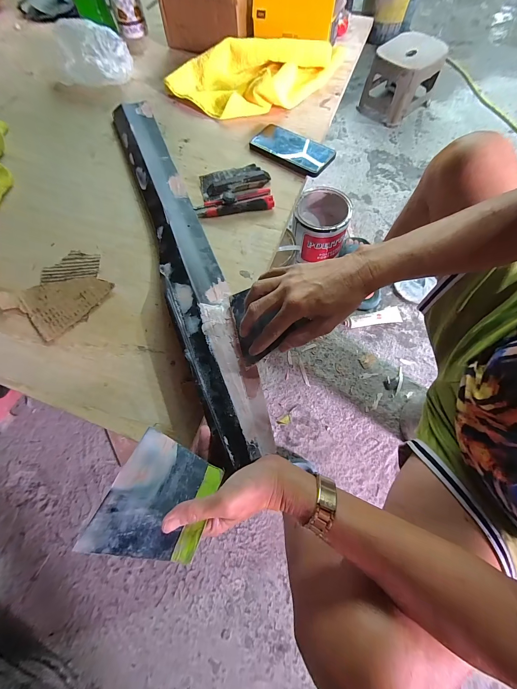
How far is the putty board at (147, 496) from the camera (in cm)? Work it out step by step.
Opposite edges: (162, 433), (87, 554)
Actual size ≈ 14.0 cm
Size in pixels = √((162 − 87)² + (554 − 433)²) = 142 px
Focal length ≈ 260 px
Distance = focal length × actual size ÷ size in pixels = 260 × 14.0 ÷ 142 = 25.6 cm
